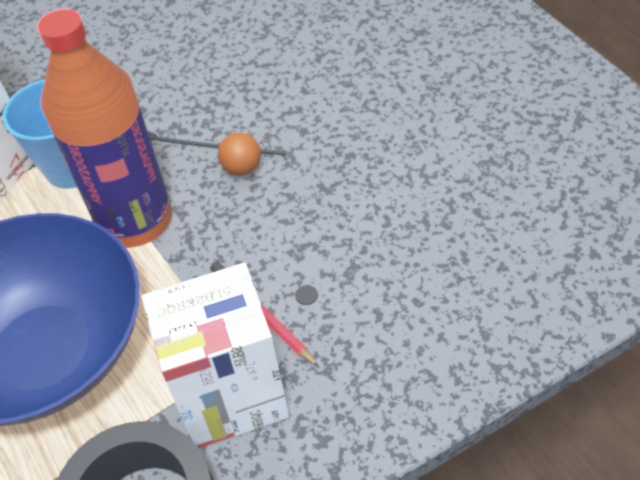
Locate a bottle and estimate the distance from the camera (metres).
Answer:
(102,134), 0.618 metres

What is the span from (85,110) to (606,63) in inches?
20.51

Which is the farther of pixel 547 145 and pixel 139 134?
pixel 547 145

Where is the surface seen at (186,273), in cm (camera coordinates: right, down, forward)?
(-11.4, 2.9, 70.8)

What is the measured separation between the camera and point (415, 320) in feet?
2.182

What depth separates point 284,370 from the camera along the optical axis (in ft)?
2.117

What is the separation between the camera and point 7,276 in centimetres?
68.9

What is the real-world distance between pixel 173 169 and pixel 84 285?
5.99 inches

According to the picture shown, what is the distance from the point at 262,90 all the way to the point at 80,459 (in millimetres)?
425

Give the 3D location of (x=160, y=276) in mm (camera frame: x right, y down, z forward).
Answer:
(-136, 31, 705)

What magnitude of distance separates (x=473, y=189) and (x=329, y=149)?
0.464 feet

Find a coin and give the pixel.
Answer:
(306, 295)

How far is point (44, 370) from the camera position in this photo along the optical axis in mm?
651

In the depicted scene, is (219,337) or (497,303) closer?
(219,337)

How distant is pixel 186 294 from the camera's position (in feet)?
1.793

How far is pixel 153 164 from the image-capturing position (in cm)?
68.5

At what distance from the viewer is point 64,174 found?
29.60 inches

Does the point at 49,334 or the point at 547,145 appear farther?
the point at 547,145

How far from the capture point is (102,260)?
26.65 inches
